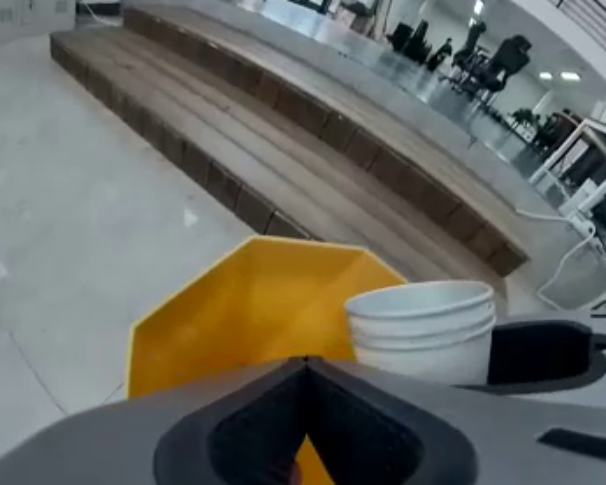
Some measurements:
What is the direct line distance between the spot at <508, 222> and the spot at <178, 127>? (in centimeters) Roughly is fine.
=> Estimated: 95 centimetres.
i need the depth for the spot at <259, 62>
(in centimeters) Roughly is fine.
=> Depth: 73 centimetres.
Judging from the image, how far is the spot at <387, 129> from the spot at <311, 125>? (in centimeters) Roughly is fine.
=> The distance is about 23 centimetres.
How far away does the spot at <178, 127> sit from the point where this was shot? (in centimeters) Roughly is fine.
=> Its depth is about 54 centimetres.
